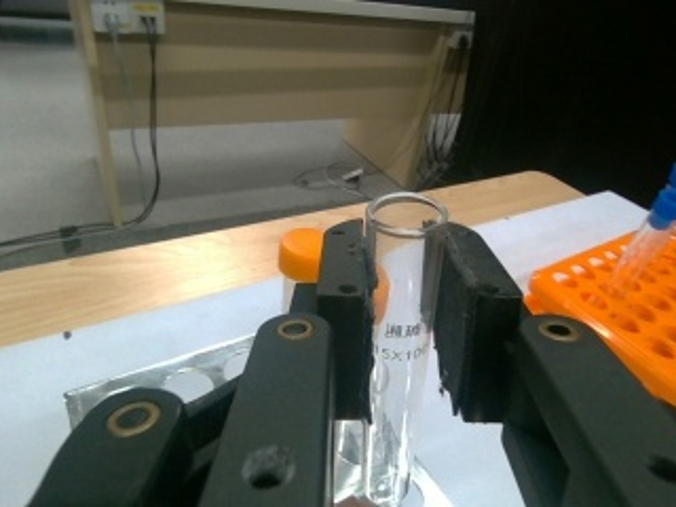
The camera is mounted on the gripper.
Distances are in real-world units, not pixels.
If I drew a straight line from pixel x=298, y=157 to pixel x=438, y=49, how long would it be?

78cm.

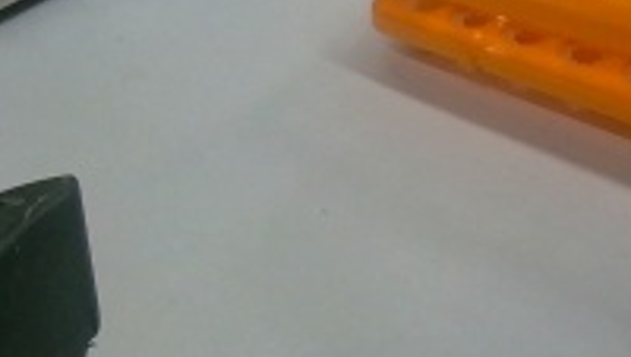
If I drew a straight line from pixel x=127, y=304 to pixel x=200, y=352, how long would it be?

3cm.

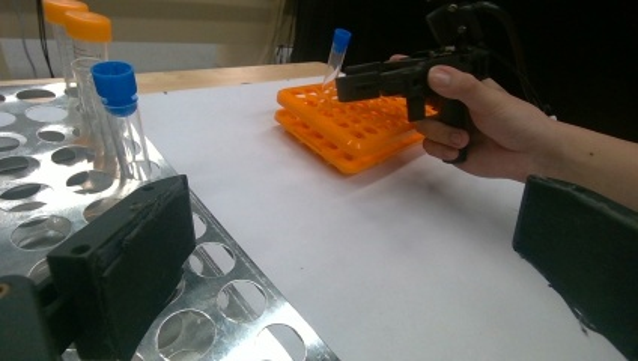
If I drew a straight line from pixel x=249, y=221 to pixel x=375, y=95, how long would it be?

16cm.

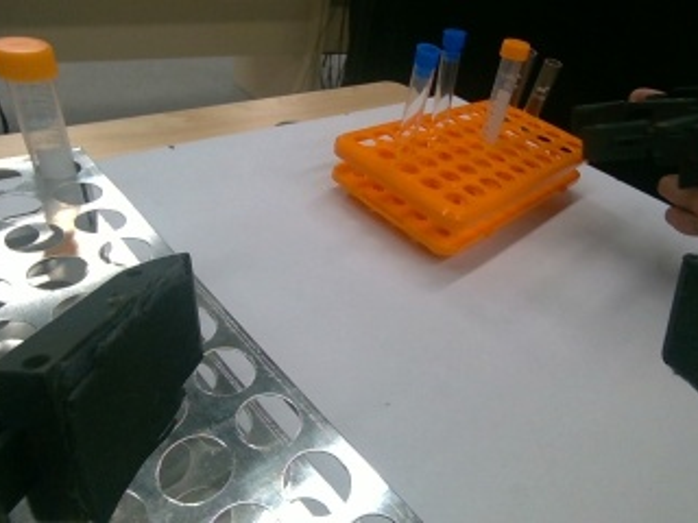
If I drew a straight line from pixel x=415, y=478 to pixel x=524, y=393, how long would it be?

9cm.

